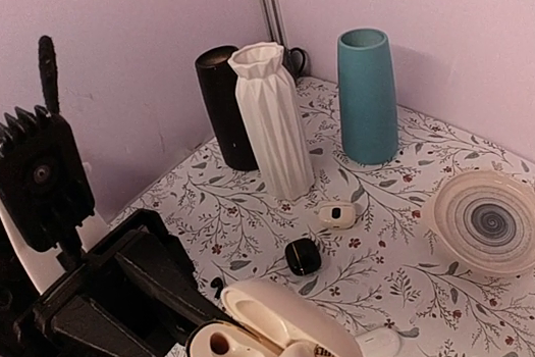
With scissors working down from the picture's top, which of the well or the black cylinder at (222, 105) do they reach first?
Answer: the black cylinder
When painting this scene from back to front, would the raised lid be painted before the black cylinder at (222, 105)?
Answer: no
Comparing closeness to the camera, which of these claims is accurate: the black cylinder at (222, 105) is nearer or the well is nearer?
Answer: the well is nearer
